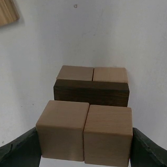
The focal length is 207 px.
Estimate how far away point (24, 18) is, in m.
0.177
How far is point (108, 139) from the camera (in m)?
0.127
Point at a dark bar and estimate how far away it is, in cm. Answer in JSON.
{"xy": [91, 92], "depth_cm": 16.4}
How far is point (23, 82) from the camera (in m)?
0.211
